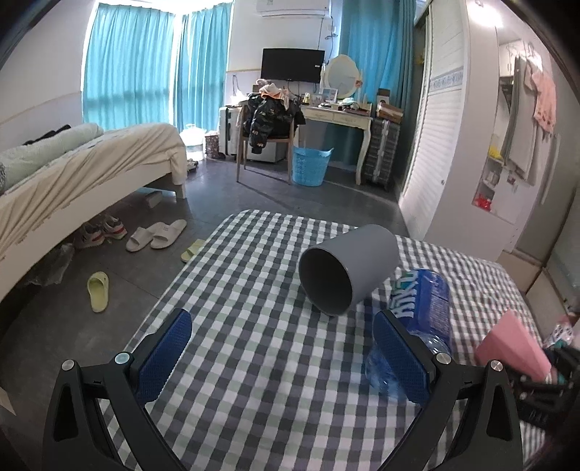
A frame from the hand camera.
Between the surface at 377,275 and the surface at 359,419, the one lying at greater depth is the surface at 377,275.
Between the surface at 142,316 and the surface at 315,70, the object deeper in the scene is the surface at 315,70.
Measured from the camera, the surface at 289,283 is 24 centimetres away.
Looking at the surface at 269,252 and the surface at 326,224, the one further back is the surface at 326,224.
The Euclidean distance from the surface at 142,316 to the surface at 315,70 measures 269 centimetres.
